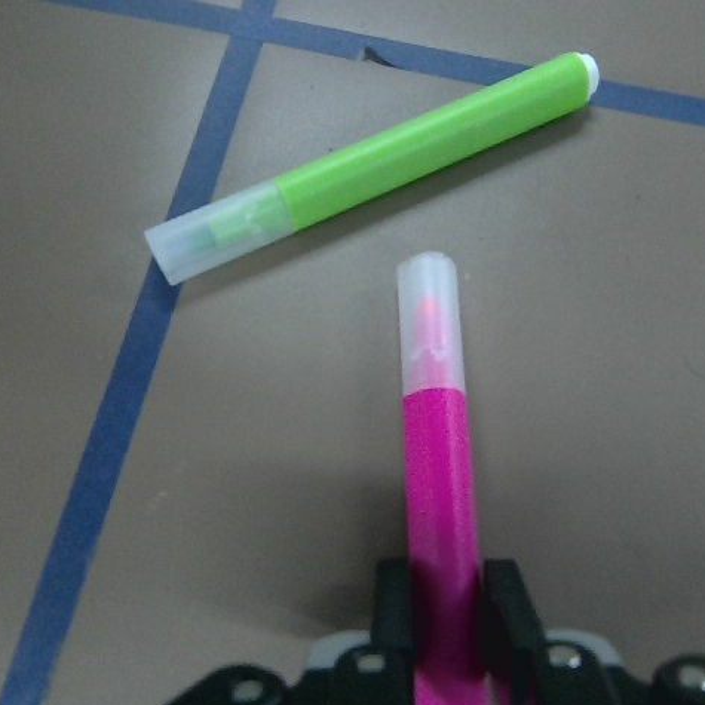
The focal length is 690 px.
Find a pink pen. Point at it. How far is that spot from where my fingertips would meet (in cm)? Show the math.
Where the fingertips would meet: at (447, 604), depth: about 16.0 cm
Pink pen: at (450, 683), depth: about 13.8 cm
Ahead = object depth - fingertip depth = 13.8 - 16.0 = -2.2 cm
Right of the fingertips: about -0.1 cm
Down from the fingertips: about 0.8 cm
Total distance = sqrt(ahead^2 + right^2 + down^2) = sqrt((-2.2)^2 + (-0.1)^2 + 0.8^2) = 2.3 cm
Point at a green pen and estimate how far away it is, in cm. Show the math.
Pixel: (263, 214)
Opposite edges: (156, 259), (596, 68)
Apparent span = sqrt((596 - 156)^2 + (259 - 68)^2) = 480 px
True span: about 13.0 cm
Depth = focal length * true span / apparent span = 690 * 13.0 / 480 = 18.7 cm
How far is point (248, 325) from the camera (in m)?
0.18
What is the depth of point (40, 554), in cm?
15.7
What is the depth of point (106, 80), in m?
0.20
